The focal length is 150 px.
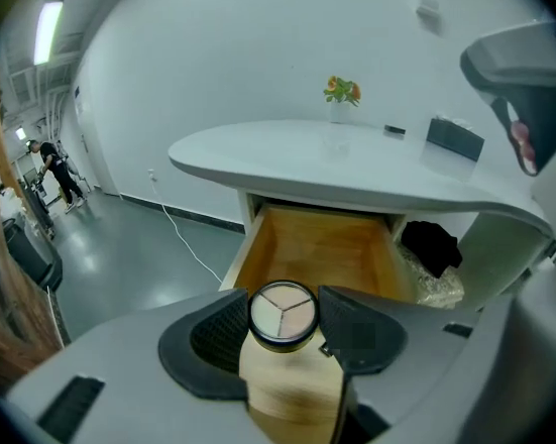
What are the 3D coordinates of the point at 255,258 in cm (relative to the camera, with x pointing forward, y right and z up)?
(23.6, -3.5, -5.8)

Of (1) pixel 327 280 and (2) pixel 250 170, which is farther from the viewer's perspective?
(1) pixel 327 280

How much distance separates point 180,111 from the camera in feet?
2.177

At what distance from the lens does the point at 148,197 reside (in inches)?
50.11

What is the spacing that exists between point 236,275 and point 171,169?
1.154m

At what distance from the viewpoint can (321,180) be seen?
0.239 ft

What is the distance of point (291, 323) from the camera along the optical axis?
8.3cm

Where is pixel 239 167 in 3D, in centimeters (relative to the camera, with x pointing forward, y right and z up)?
(8.8, -2.3, 3.3)

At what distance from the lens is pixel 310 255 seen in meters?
0.307

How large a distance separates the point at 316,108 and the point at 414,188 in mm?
613

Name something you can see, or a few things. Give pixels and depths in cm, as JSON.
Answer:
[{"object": "open drawer", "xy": [316, 256], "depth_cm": 30.3}, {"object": "compact", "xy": [283, 316], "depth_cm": 8.6}]

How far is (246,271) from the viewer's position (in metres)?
0.203

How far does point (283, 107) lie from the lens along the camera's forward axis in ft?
1.765

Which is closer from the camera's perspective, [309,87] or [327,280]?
[327,280]

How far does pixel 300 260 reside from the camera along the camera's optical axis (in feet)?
0.988

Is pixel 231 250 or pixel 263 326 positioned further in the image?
pixel 231 250

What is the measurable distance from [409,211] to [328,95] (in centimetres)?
50.4

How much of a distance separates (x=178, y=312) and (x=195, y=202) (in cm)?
118.6
